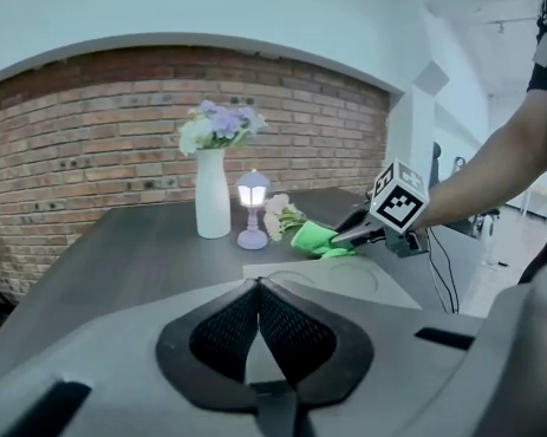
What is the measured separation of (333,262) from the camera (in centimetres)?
31.6

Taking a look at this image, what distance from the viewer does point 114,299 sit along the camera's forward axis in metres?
0.233

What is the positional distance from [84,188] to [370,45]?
1.607 m

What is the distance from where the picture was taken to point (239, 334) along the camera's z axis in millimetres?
92

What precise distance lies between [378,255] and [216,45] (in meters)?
0.905

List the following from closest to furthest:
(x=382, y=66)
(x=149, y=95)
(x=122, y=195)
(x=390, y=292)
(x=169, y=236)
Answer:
(x=390, y=292) < (x=169, y=236) < (x=149, y=95) < (x=122, y=195) < (x=382, y=66)

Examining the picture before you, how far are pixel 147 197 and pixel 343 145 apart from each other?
1072 millimetres

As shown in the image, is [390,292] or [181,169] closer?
[390,292]

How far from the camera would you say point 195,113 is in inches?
14.67

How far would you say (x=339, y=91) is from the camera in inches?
33.15

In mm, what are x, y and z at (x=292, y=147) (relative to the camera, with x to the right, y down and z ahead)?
(100, -354, 847)

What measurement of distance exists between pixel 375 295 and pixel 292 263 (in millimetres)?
138

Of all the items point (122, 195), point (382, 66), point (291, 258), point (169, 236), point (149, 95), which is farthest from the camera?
point (382, 66)

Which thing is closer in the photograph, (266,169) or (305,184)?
(266,169)

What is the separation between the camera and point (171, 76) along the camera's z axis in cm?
50.4

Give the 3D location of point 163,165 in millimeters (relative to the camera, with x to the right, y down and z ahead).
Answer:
(-453, -209, 631)

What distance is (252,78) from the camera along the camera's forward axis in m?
0.641

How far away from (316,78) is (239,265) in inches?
37.63

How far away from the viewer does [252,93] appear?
66.9cm

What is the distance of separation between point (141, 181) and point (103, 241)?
338 mm

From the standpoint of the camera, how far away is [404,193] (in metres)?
0.223

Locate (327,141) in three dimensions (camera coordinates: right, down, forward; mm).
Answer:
(311, -421, 923)
